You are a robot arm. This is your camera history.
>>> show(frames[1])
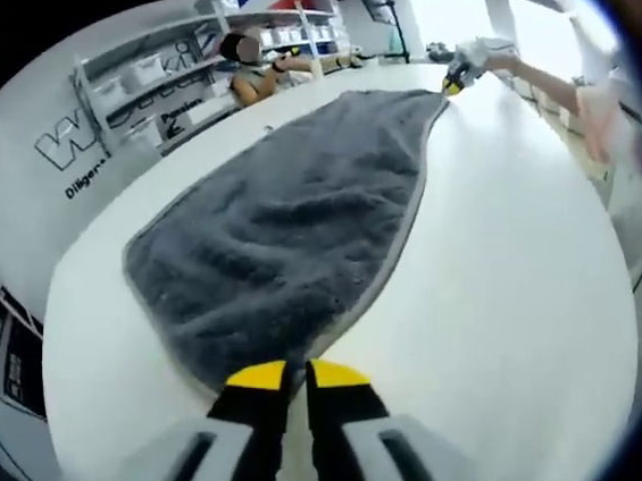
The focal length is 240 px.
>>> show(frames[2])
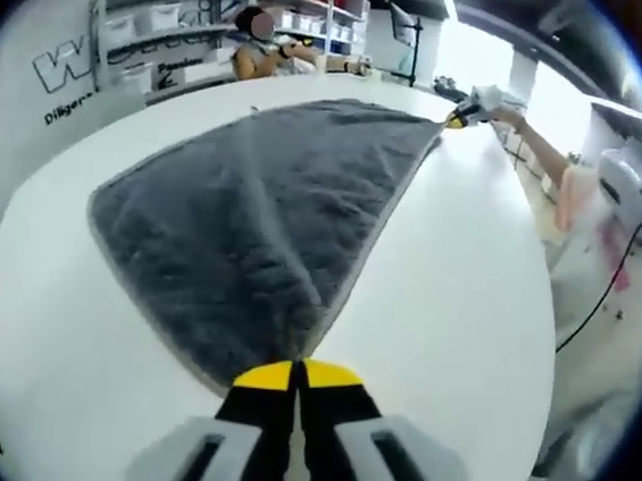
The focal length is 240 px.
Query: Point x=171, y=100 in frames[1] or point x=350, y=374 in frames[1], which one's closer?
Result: That's point x=350, y=374 in frames[1].
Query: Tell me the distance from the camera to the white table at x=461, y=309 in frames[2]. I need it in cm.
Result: It's roughly 16.0 cm from the lens.
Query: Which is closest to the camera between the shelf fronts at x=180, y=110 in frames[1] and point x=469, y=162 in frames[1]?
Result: Looks like point x=469, y=162 in frames[1].
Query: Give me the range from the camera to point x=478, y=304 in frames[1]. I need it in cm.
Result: Depth: 12.2 cm.
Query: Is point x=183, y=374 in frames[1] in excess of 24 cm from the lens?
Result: No
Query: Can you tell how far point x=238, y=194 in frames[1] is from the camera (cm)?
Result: 27.0 cm from the camera.
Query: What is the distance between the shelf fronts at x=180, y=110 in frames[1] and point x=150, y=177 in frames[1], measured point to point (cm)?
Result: About 258.2 cm, straight-line.
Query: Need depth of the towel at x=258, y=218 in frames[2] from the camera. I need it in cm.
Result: Roughly 18.6 cm.
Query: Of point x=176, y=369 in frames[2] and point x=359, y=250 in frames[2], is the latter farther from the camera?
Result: Yes
